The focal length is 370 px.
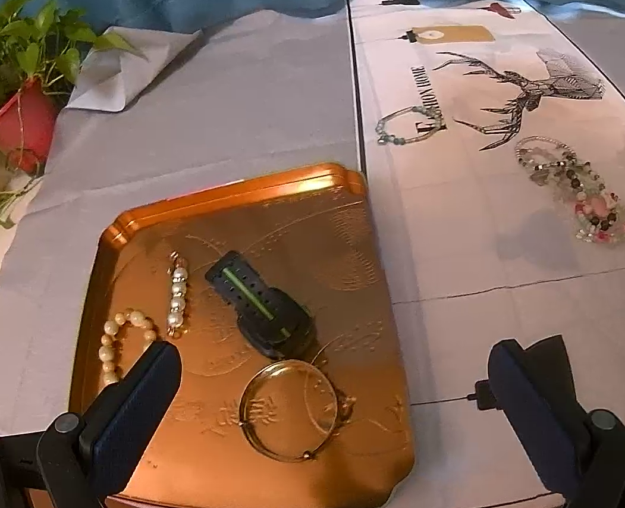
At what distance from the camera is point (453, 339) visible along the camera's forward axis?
8.21 inches

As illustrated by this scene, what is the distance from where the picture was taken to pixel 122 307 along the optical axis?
287 mm

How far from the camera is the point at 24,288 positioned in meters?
0.34

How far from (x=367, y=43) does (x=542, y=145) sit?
28.6 cm

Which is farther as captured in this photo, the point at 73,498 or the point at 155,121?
the point at 155,121

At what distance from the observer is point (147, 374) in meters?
0.09

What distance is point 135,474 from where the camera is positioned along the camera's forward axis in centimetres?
20.5

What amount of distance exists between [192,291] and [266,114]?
21.9cm

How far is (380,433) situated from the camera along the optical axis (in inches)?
7.48

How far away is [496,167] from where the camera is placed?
27.1 centimetres

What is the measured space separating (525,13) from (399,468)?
0.64 metres

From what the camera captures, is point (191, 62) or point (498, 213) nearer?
point (498, 213)

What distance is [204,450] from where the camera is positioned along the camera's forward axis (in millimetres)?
207

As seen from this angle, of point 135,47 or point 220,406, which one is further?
point 135,47

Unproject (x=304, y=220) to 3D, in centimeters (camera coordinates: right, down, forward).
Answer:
(-0.6, -2.6, 28.9)

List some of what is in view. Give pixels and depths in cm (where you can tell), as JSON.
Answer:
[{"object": "thin gold bangle", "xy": [290, 410]}, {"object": "shiny orange metal tray", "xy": [354, 307], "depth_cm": 23.8}, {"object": "black watch", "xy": [261, 304], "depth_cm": 19.3}, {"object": "pearl bracelet", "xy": [118, 336]}, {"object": "white printed cloth", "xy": [462, 247], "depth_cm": 24.0}]

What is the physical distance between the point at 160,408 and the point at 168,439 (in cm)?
15.8

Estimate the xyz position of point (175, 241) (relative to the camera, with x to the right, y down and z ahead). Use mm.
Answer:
(-123, -10, 312)
